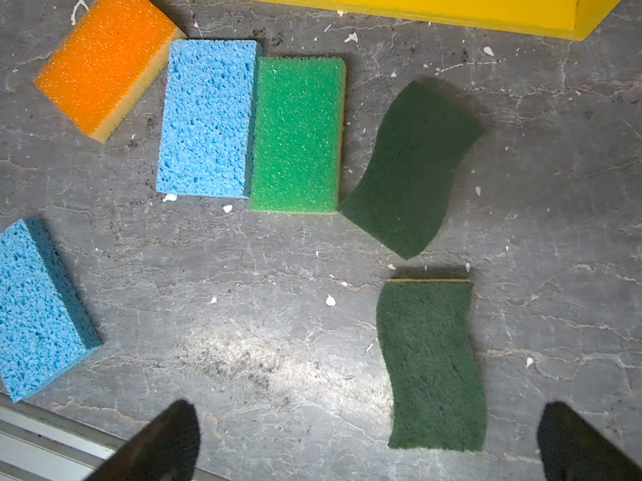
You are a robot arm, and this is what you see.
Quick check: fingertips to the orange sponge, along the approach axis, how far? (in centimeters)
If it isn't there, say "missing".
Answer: 26.3 centimetres.
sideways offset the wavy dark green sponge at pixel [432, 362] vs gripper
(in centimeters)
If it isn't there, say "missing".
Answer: Right 4.6 centimetres.
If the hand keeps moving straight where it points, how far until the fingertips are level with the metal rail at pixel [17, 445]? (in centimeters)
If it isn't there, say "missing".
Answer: 13.2 centimetres.
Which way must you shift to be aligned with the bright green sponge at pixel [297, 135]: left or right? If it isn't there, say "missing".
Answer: Left.
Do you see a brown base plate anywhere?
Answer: No.
